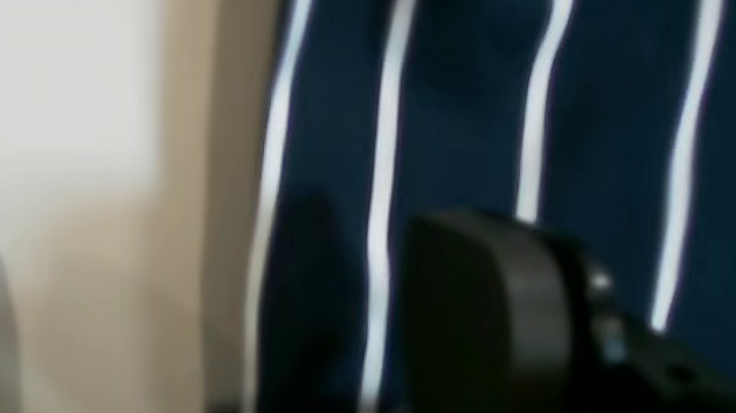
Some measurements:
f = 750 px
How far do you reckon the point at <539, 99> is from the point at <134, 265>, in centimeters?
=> ~7.4 centimeters
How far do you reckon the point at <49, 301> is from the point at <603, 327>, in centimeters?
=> ~8.1 centimeters
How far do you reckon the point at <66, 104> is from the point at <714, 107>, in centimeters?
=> ~11.1 centimeters
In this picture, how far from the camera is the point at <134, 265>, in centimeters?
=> ~11.6 centimeters
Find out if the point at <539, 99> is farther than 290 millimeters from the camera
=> no
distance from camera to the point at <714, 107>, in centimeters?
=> ~14.8 centimeters
